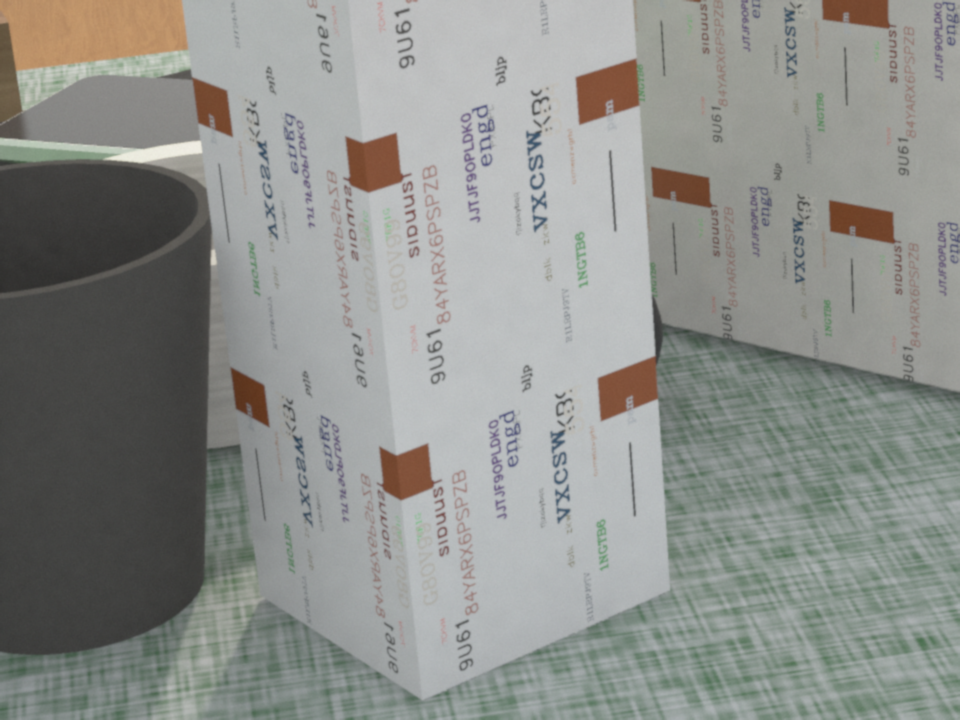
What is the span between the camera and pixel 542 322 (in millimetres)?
543

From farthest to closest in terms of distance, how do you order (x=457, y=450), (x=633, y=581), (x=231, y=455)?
1. (x=231, y=455)
2. (x=633, y=581)
3. (x=457, y=450)

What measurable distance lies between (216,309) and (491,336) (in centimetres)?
13.7

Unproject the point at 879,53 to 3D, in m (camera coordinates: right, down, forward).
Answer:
(0.095, -0.073, 0.641)

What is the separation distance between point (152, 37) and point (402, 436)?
9.043 feet

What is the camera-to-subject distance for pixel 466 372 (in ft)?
1.753

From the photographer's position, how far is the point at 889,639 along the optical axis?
1.837ft

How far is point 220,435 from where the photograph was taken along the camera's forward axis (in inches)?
26.30

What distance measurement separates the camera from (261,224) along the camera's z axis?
0.546 m

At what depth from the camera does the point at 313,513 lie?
0.566 metres

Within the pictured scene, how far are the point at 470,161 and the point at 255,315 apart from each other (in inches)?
2.63

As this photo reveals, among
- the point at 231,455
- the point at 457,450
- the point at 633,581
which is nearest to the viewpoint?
the point at 457,450

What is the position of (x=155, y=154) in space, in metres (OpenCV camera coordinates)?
(-0.088, -0.056, 0.731)

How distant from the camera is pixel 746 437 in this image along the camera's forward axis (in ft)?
2.148

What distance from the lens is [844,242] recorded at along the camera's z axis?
0.668 metres

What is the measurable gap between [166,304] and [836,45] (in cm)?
18.6

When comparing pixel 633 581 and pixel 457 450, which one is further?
pixel 633 581

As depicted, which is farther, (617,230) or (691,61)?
(691,61)

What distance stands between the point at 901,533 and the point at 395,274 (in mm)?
150

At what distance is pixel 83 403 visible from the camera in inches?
21.82

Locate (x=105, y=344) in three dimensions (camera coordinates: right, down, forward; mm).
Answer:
(-76, -3, 550)

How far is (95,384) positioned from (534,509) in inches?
3.69

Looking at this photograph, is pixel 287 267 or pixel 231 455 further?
pixel 231 455
